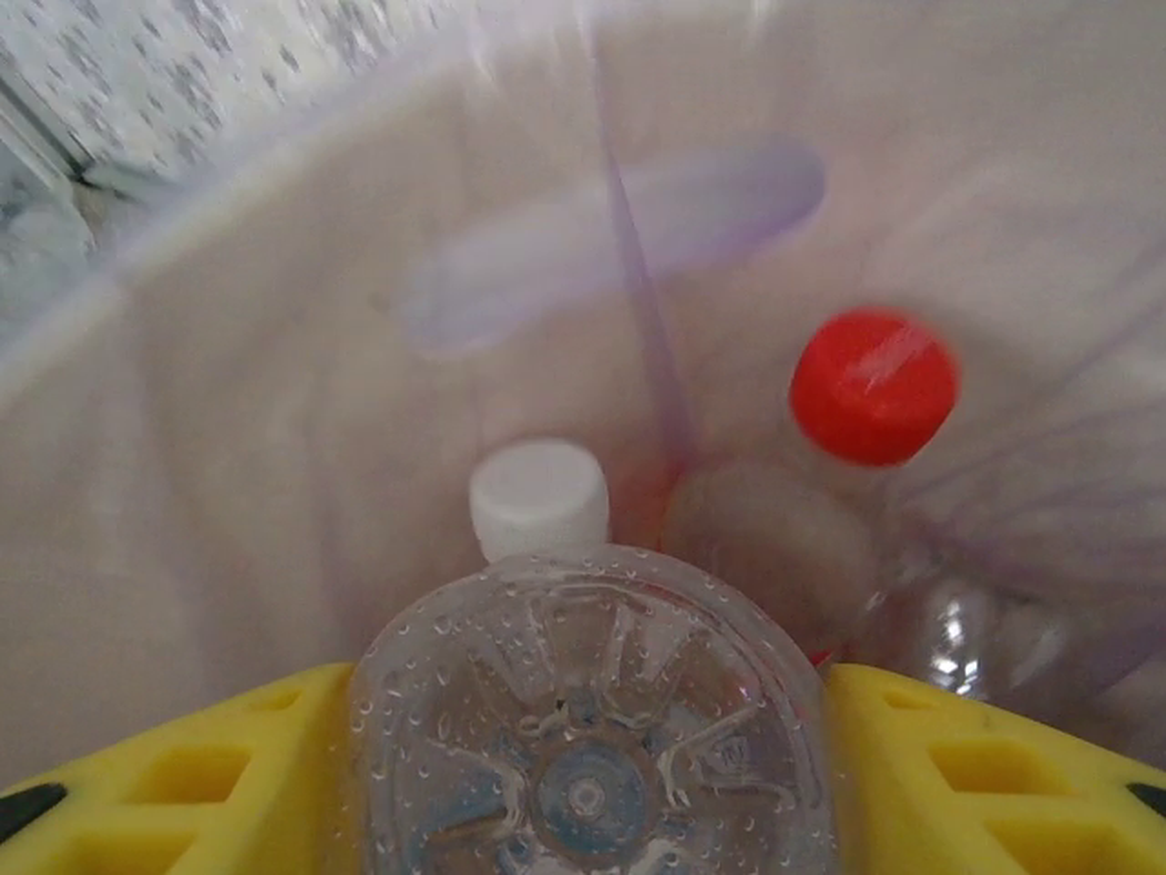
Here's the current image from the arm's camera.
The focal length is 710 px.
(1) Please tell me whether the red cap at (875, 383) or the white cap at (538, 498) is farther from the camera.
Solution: The white cap.
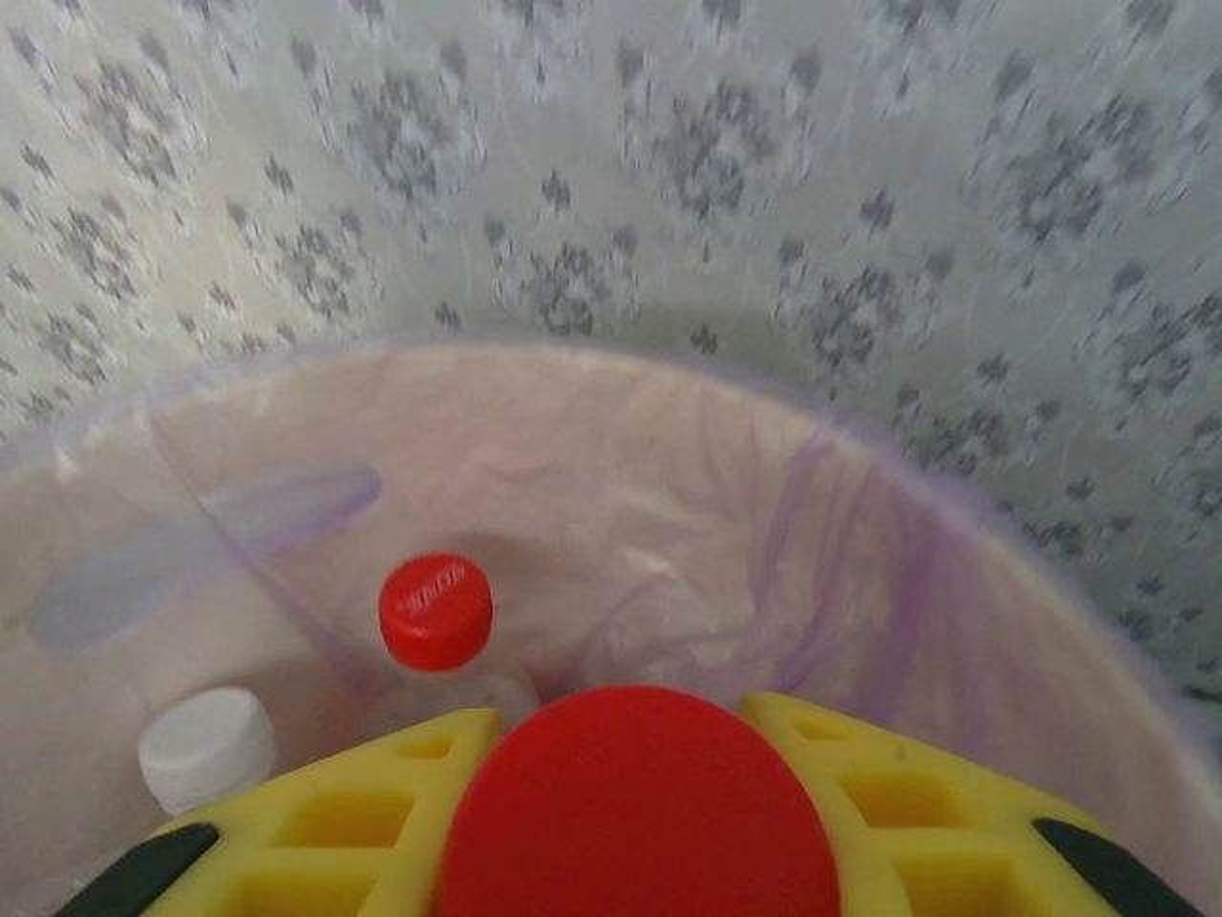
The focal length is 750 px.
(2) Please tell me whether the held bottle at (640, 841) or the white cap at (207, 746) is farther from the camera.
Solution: The white cap.
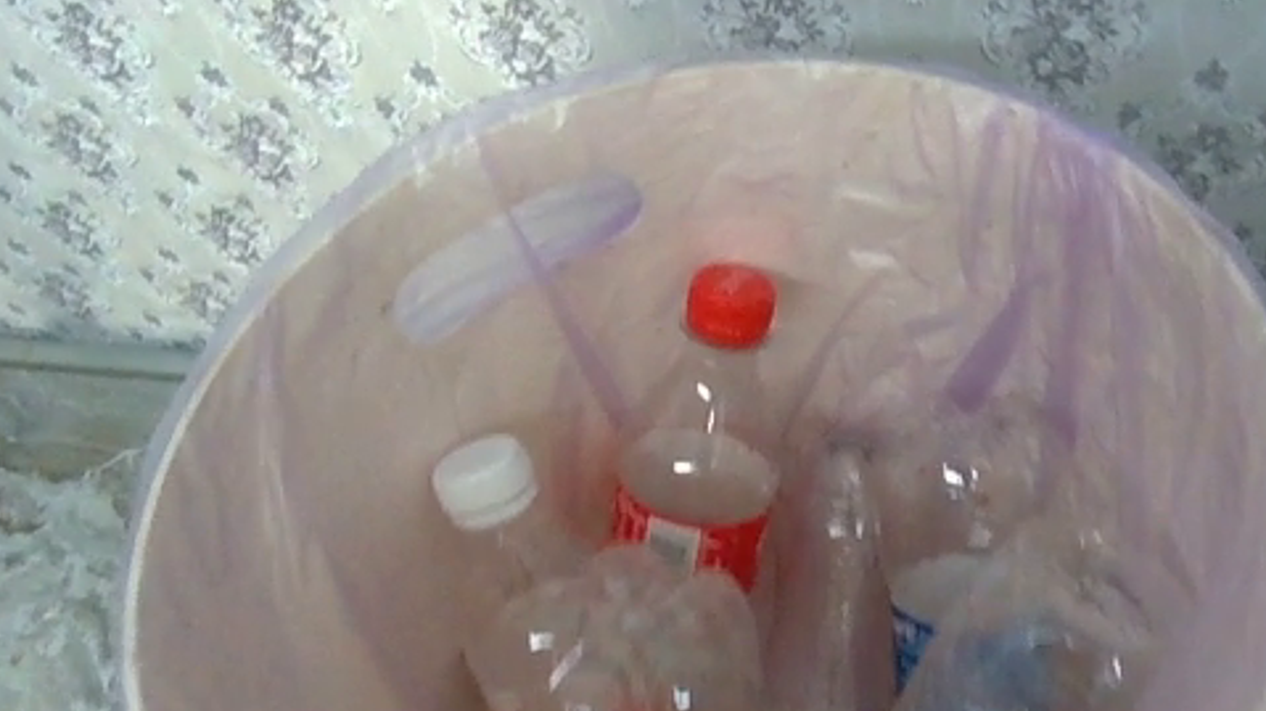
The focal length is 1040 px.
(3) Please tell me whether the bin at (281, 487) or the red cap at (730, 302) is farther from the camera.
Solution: The red cap.
